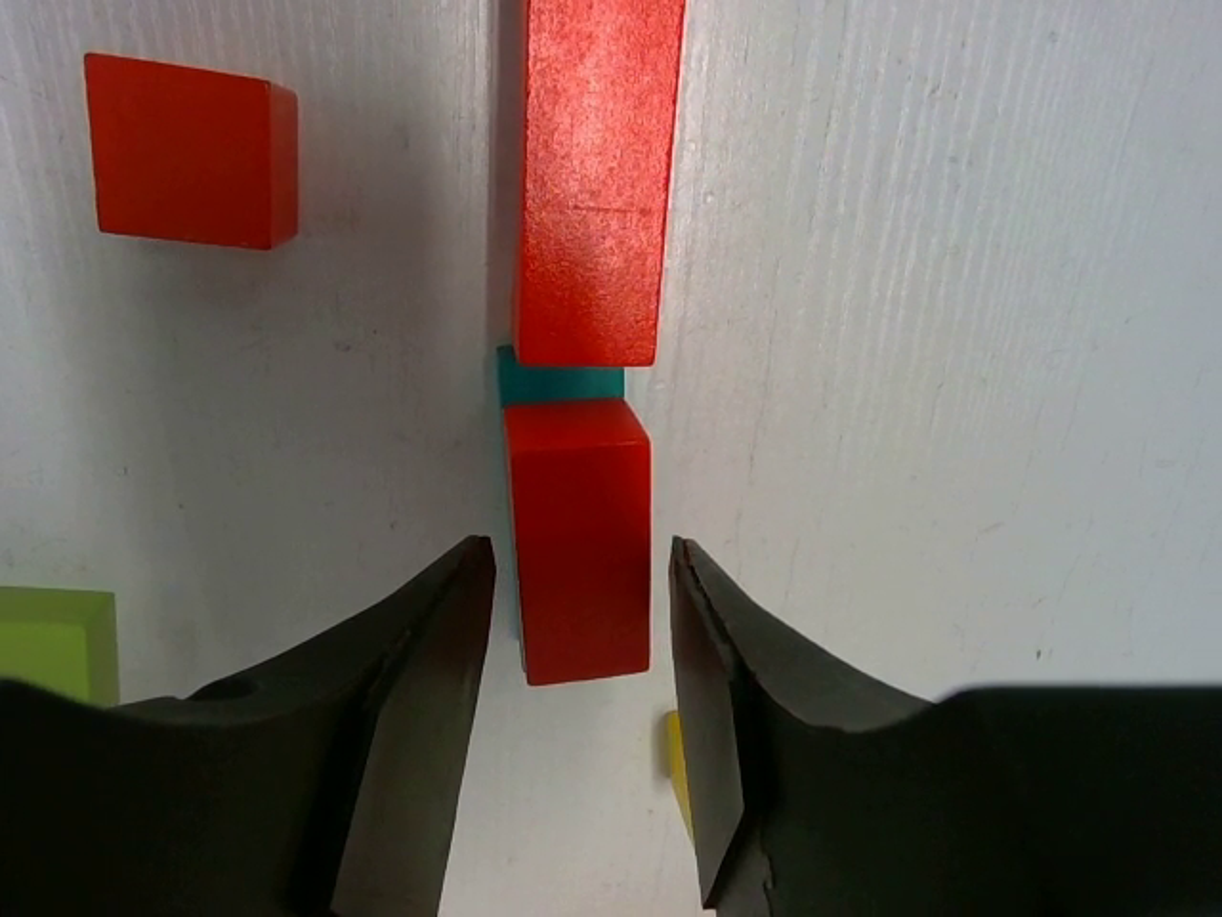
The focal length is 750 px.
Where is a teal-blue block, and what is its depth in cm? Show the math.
Location: (524, 383)
Edge pixels: (498, 377), (624, 370)
Size in pixels = √((624 − 498)² + (377 − 370)²) = 126 px
Real size ≈ 2.5 cm
Depth = focal length × real size ÷ size in pixels = 750 × 2.5 ÷ 126 = 14.9 cm
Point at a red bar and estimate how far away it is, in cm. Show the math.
Location: (600, 56)
Edge pixels: (526, 179), (667, 185)
Size in pixels = √((667 − 526)² + (185 − 179)²) = 141 px
Real size ≈ 2.4 cm
Depth = focal length × real size ÷ size in pixels = 750 × 2.4 ÷ 141 = 12.8 cm
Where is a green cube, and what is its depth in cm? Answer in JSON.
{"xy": [58, 631], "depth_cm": 15.3}
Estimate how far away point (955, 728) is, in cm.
3.6
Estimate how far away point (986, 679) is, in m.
0.223
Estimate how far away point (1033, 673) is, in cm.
22.6
